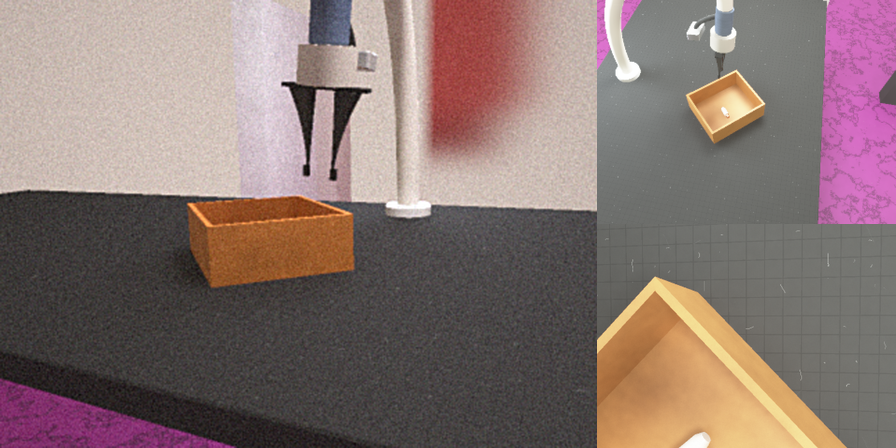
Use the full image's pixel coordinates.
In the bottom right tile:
For this image, determine the depth of point (790, 413).
A) 11.9 cm
B) 19.4 cm
B
For this image, determine the depth of the bin seen at (658, 407).
A) 74.2 cm
B) 121.1 cm
C) 45.4 cm
D) 27.8 cm
D
For this image, determine the depth of point (895, 236).
A) 11.9 cm
B) 23.6 cm
B
For this image, determine the depth of point (643, 425).
A) 50.6 cm
B) 28.1 cm
C) 91.0 cm
B
For this image, determine the depth of point (865, 408).
A) 24.1 cm
B) 33.7 cm
A
For this image, determine the depth of point (713, 398).
A) 26.6 cm
B) 49.9 cm
A
depth of point (630, 353)
A) 12.9 cm
B) 25.1 cm
B
how far between the bin seen at (658, 407) and point (630, 353)
A) 2.9 cm
B) 11.9 cm
C) 1.4 cm
D) 5.9 cm
D
